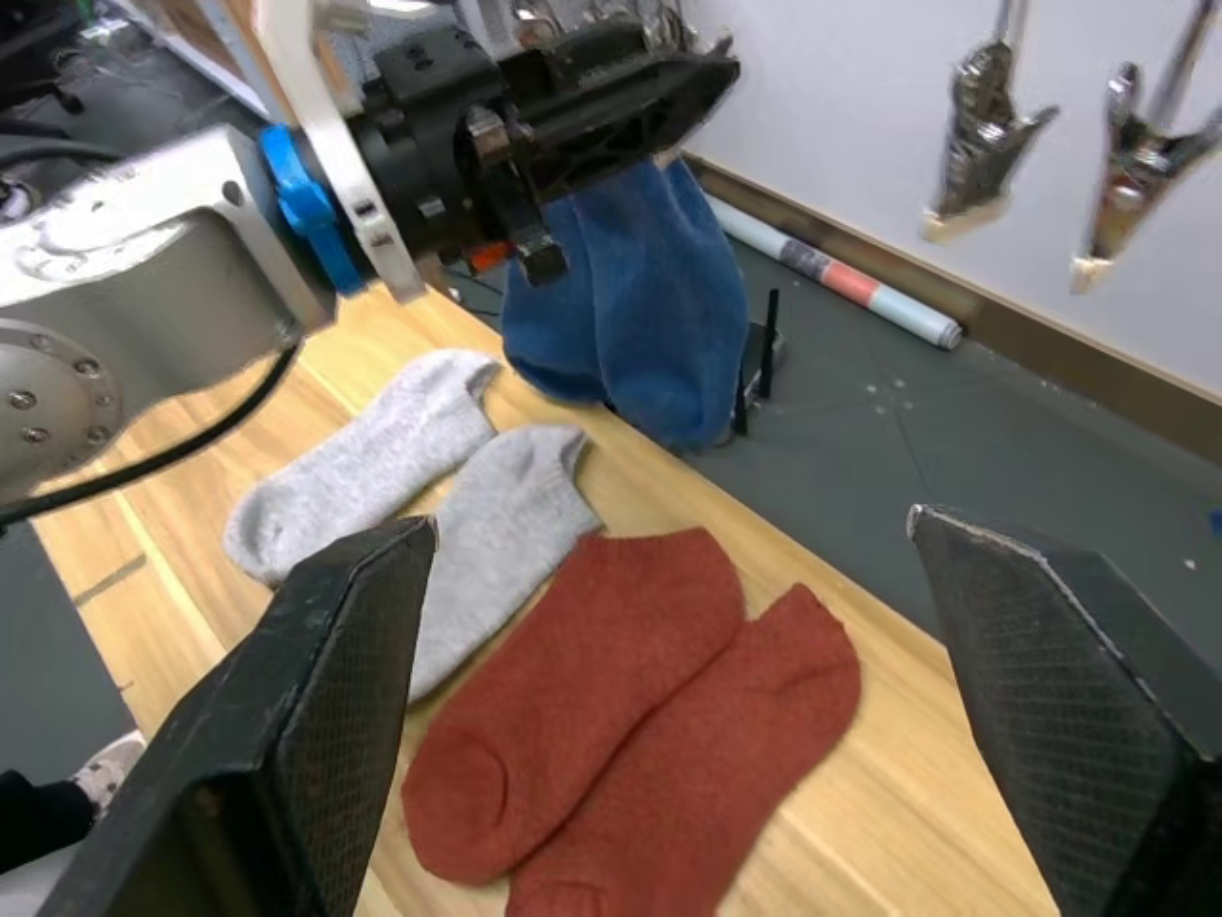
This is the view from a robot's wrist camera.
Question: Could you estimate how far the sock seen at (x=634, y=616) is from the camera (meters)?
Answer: 0.351 meters

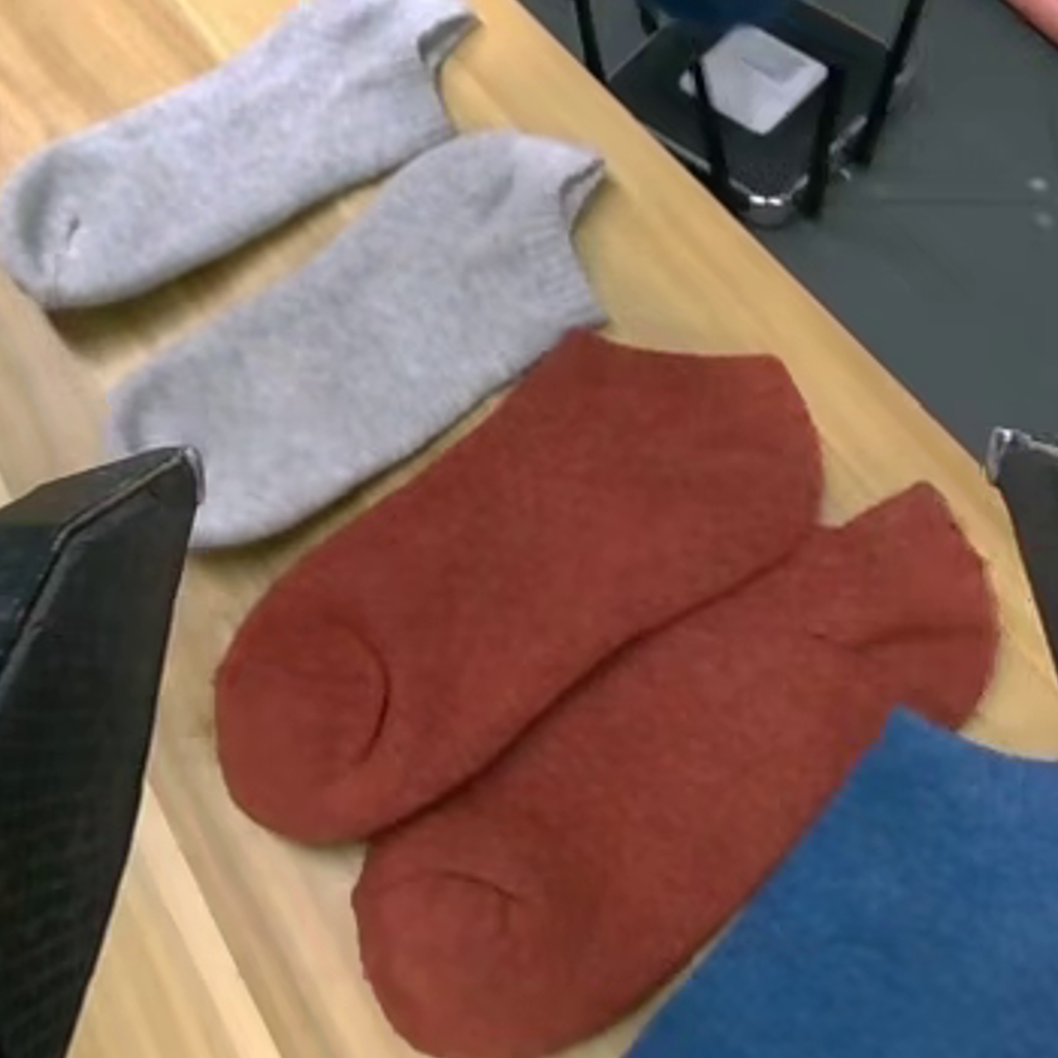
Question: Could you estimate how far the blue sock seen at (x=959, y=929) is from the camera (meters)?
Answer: 0.275 meters

